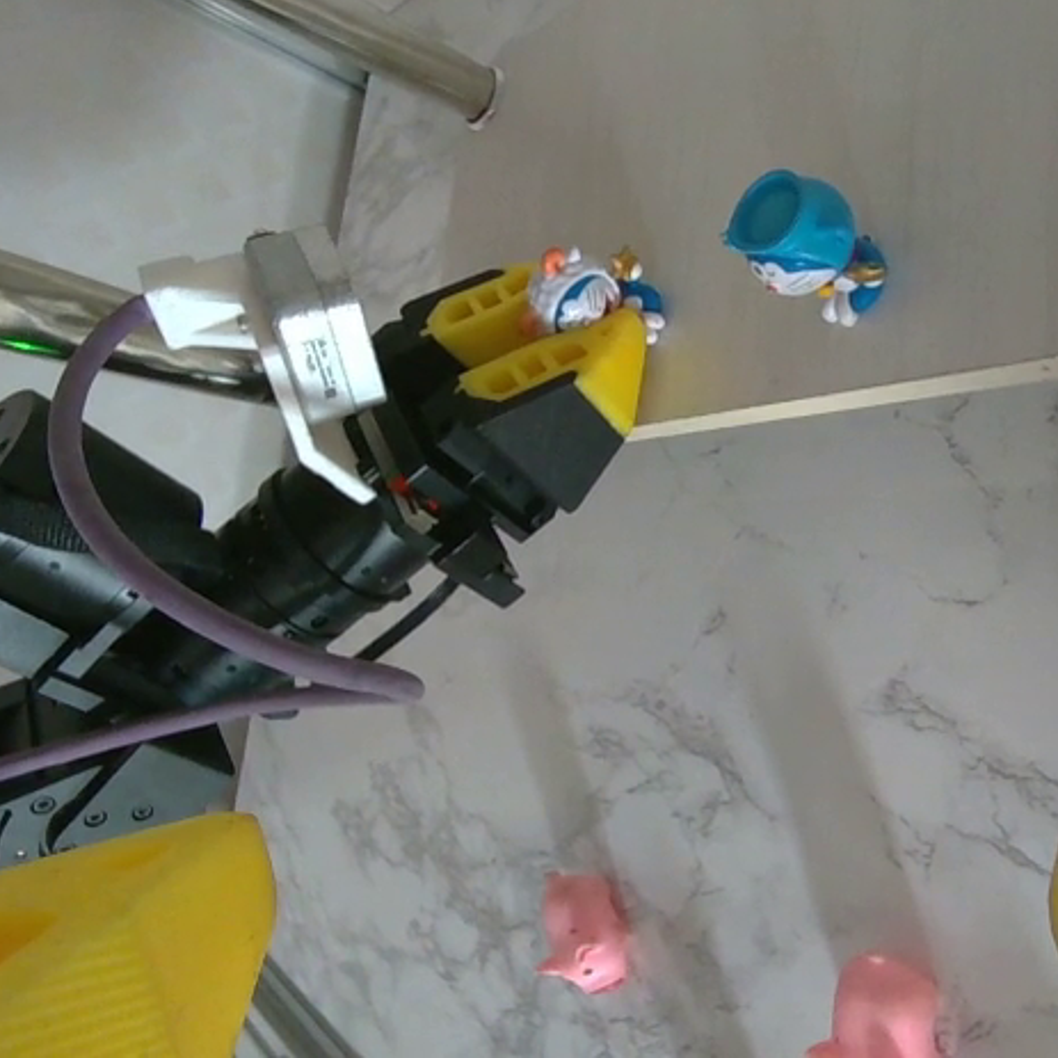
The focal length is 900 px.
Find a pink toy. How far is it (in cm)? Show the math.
Location: (588, 926)
Opposite edges: (546, 931), (629, 936)
Size in pixels = sqrt((629 - 546)^2 + (936 - 931)^2) = 83 px
Actual size: about 3.3 cm
Depth = focal length * actual size / size in pixels = 900 * 3.3 / 83 = 35.8 cm
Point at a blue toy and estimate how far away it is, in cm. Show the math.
Location: (796, 234)
Opposite edges: (769, 289), (850, 208)
Size in pixels = sqrt((850 - 769)^2 + (289 - 208)^2) = 115 px
Actual size: about 2.8 cm
Depth = focal length * actual size / size in pixels = 900 * 2.8 / 115 = 21.9 cm
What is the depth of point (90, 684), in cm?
28.0
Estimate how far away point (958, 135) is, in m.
0.238
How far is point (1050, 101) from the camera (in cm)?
22.0
